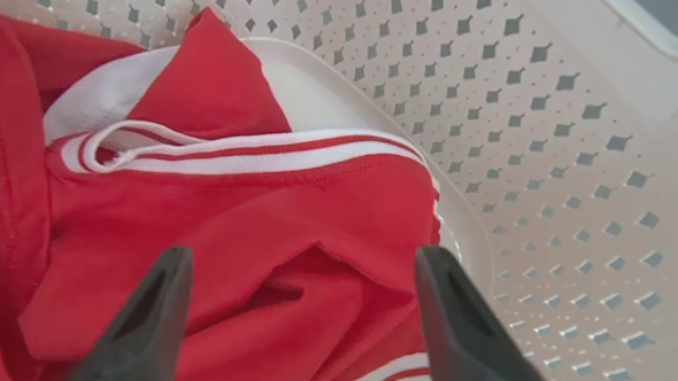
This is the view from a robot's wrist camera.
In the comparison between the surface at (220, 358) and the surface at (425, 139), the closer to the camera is the surface at (220, 358).
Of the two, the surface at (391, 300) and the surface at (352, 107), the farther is the surface at (352, 107).
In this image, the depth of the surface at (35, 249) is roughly 0.176 m.
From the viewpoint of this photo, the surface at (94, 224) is 0.196 m away.
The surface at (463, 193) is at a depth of 0.261 m.
